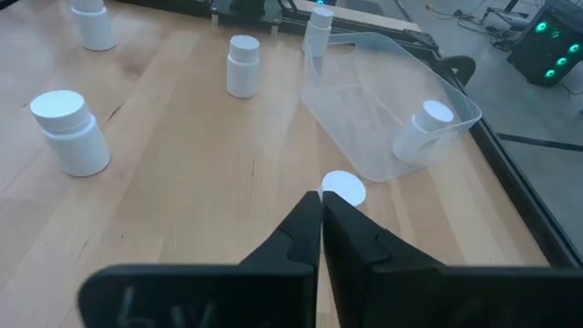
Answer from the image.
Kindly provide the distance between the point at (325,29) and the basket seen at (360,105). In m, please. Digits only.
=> 0.141
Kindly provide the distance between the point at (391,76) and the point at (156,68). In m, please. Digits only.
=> 0.337
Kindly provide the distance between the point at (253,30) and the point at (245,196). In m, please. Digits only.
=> 0.358
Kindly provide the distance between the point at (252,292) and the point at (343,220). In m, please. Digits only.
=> 0.050
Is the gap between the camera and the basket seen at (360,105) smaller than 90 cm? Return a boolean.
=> True
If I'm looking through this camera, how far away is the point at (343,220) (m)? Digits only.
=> 0.081
